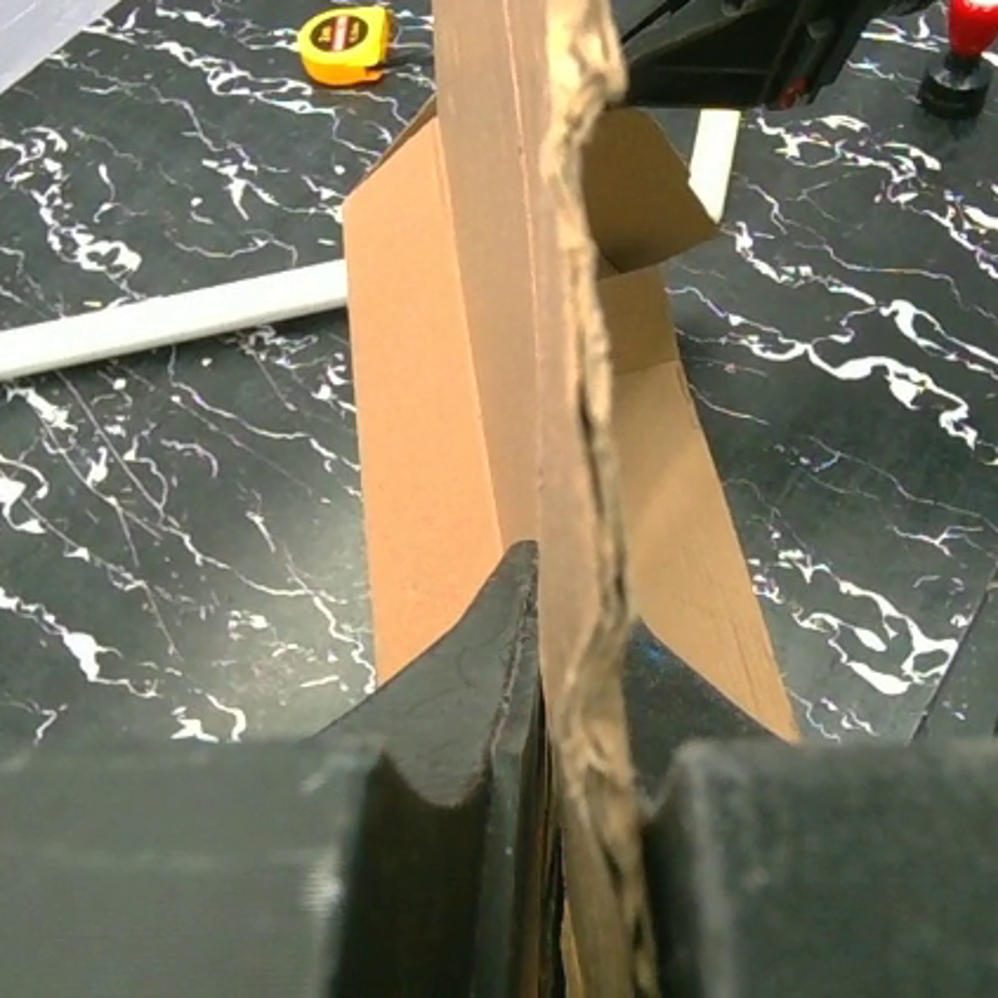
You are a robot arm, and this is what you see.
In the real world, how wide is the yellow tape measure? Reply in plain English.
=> That'd be about 6.2 centimeters.
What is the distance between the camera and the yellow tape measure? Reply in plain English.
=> Around 67.6 centimeters.
